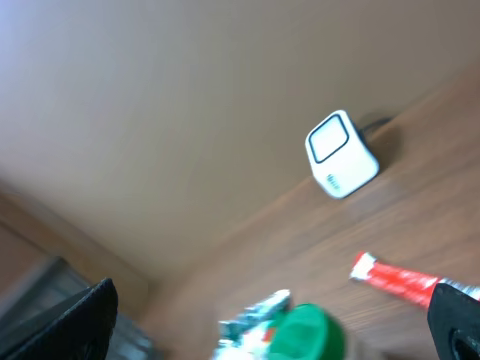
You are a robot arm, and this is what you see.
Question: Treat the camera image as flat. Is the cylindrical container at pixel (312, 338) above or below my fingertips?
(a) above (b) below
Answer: (b) below

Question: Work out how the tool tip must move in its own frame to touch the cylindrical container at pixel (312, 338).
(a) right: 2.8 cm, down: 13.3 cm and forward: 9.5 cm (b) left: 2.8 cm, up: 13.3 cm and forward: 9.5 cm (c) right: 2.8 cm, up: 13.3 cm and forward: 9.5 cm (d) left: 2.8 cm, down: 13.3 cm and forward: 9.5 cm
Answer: (a) right: 2.8 cm, down: 13.3 cm and forward: 9.5 cm

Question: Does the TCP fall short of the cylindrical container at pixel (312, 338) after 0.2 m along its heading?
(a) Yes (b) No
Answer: (b) No

